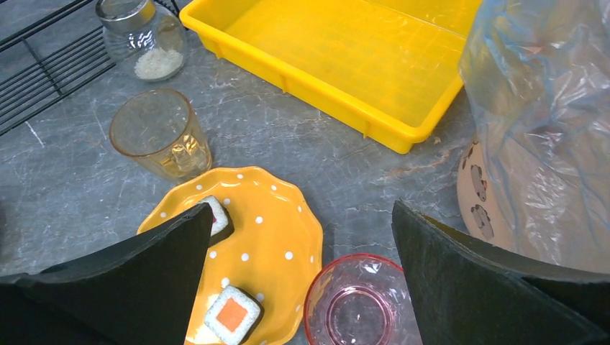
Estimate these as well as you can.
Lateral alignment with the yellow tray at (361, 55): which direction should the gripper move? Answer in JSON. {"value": "right"}
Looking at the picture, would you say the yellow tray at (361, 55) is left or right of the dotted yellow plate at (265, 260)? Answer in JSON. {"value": "right"}
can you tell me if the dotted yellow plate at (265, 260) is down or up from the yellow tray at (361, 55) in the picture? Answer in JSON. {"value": "down"}
